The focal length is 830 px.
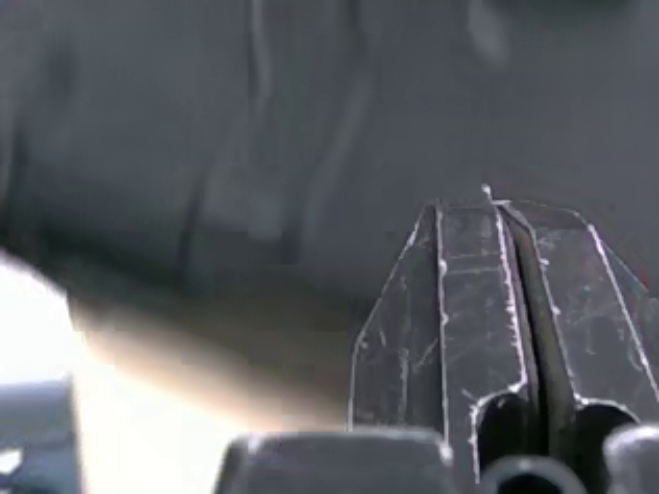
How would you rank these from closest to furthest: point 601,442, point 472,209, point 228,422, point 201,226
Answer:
point 601,442
point 472,209
point 201,226
point 228,422

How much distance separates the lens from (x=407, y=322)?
71mm

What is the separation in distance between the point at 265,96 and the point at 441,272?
0.257ft

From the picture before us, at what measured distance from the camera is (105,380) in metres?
0.19

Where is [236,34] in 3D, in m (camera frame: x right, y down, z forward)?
(-0.017, -0.039, 0.152)

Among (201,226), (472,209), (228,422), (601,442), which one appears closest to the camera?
(601,442)

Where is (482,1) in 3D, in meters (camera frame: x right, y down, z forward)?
(0.029, -0.046, 0.150)

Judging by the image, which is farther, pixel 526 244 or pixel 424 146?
pixel 424 146

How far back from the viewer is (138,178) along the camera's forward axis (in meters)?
0.14

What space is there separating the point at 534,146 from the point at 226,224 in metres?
0.05

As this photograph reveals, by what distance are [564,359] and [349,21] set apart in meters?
0.10

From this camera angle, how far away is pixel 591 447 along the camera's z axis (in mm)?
62

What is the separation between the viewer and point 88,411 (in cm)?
18.5

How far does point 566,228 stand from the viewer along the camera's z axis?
0.266 feet

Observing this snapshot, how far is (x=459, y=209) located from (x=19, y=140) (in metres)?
0.09

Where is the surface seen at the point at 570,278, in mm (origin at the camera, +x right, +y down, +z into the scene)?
(22, 3, 73)

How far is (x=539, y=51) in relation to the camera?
0.14m

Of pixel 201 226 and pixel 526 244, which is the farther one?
pixel 201 226

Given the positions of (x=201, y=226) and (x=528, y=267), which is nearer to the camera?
(x=528, y=267)

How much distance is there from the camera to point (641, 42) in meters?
0.14

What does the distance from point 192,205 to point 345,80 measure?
0.03 meters

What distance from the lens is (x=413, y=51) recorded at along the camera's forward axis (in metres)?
0.15

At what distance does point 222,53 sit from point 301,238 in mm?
41
